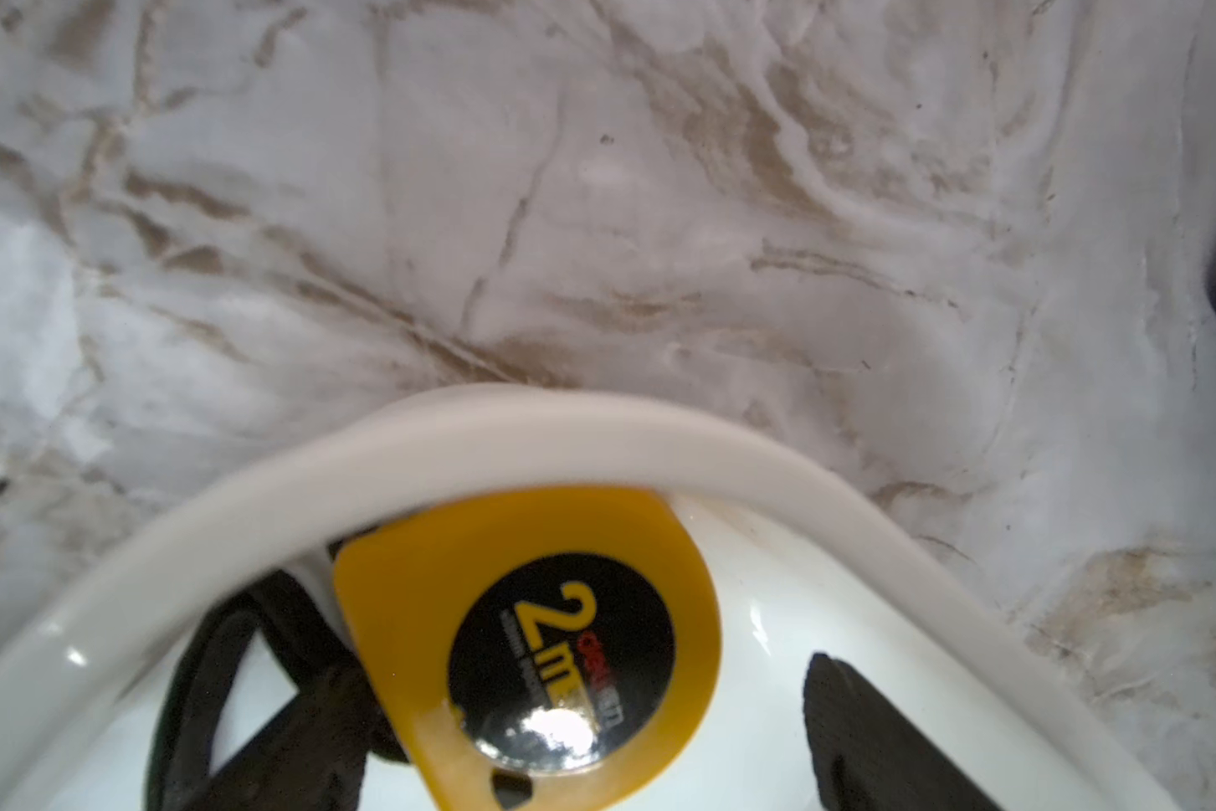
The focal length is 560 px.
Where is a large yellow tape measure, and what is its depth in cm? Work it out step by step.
Pixel: (532, 612)
Opposite edges: (389, 719), (703, 562)
Span in pixels = √((703 - 389)² + (719 - 562)²) = 351 px
True span ≈ 5.2 cm
Distance = focal length × true span / span in pixels = 560 × 5.2 / 351 = 8.3 cm
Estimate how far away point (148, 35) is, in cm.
8.3
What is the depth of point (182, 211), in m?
0.088
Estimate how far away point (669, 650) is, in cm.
8.9
